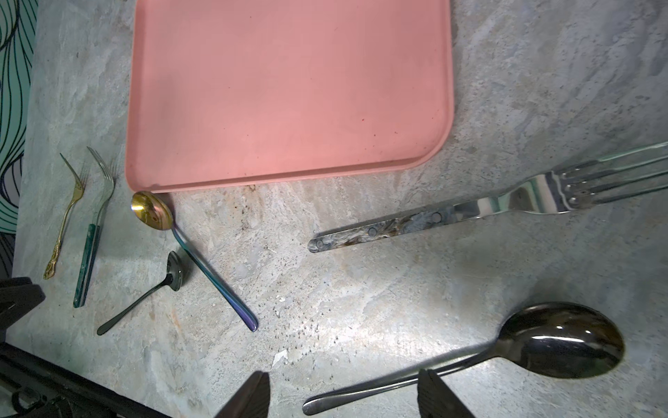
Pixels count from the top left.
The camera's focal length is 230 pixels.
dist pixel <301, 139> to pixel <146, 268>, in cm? 25.7 centimeters
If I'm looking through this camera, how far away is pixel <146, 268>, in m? 0.287 meters
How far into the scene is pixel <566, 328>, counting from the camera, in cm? 12.7 centimeters
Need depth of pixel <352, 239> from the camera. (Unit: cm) 18.6 centimeters
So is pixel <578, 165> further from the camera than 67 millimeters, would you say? yes
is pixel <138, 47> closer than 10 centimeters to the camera no
